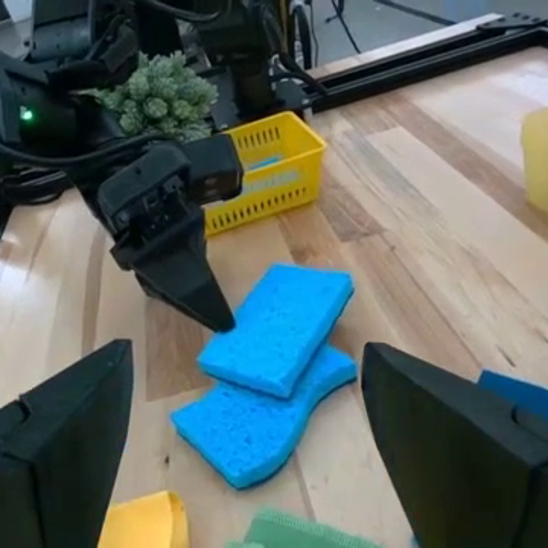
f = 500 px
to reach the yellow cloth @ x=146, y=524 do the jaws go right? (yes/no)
no
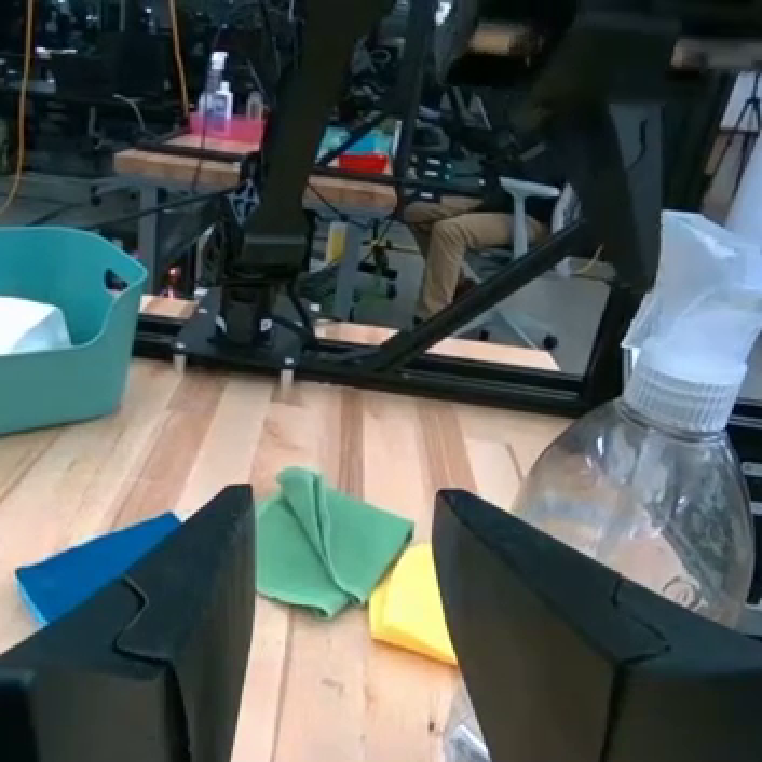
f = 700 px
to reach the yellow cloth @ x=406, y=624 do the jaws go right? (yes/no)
yes
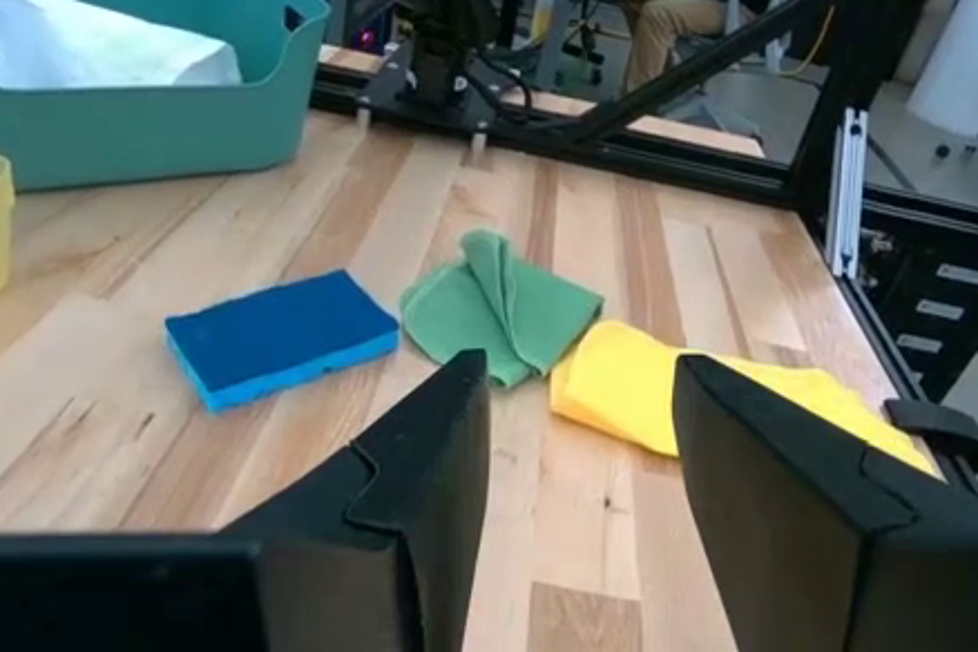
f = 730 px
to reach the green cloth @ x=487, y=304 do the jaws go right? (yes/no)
no
